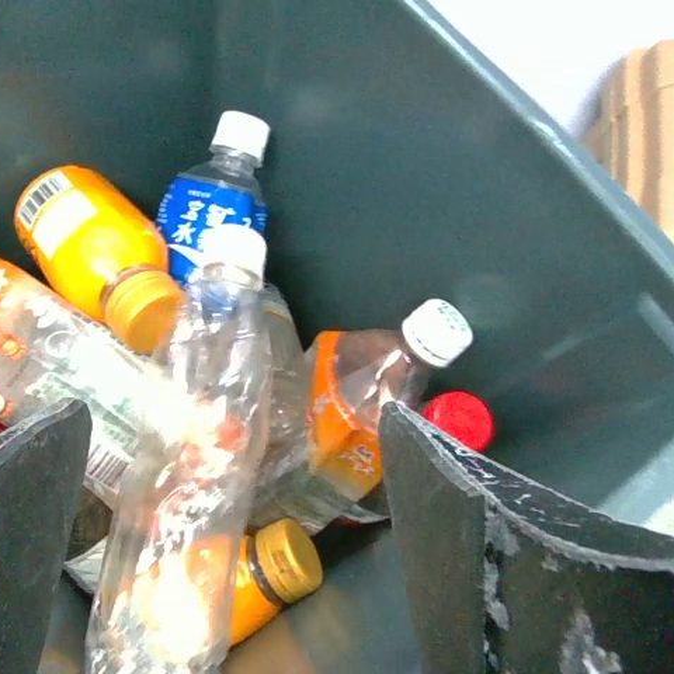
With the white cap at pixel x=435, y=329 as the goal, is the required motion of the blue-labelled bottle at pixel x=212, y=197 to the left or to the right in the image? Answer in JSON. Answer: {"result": "right"}
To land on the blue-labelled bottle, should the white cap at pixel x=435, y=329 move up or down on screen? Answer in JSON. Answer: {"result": "up"}
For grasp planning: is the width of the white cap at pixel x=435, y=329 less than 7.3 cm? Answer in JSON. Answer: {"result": true}
